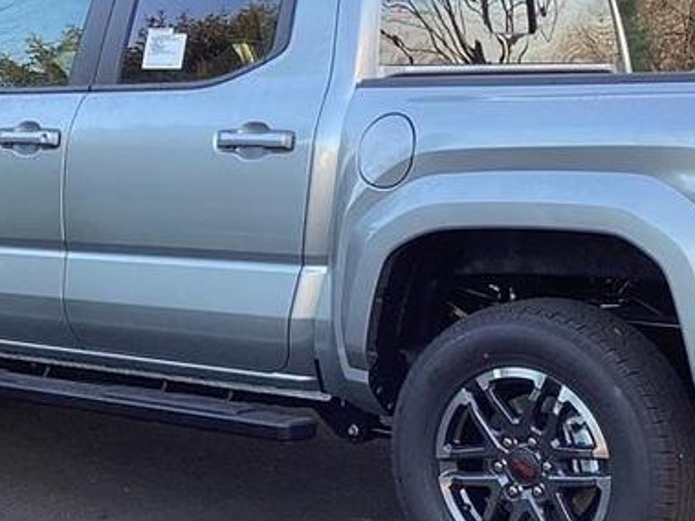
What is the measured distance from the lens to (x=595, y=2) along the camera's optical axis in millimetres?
5282

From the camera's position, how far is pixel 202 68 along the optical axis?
15.1 ft

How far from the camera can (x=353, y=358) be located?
4219mm

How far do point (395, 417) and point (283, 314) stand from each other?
48 centimetres

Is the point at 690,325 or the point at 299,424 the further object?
the point at 299,424

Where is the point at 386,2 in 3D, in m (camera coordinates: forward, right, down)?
(4.40, 0.12, -0.78)

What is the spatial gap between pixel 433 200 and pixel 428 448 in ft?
2.28

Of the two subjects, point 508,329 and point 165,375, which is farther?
point 165,375

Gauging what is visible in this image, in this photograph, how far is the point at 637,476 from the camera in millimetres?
3659

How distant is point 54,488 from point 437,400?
6.10ft

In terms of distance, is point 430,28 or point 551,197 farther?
point 430,28

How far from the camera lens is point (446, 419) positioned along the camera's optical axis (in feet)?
13.1

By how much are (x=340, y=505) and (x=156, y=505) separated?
642 mm

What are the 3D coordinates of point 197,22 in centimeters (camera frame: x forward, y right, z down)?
(465, -48, -76)

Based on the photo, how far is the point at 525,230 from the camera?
155 inches

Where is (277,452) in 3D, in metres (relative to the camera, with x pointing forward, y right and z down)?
(5.75, -0.28, 0.77)

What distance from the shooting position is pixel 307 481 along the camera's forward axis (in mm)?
5346

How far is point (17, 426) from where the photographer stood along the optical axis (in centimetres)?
612

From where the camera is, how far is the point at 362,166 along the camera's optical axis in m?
4.13

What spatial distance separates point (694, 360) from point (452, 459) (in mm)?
780

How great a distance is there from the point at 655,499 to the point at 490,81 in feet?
4.33
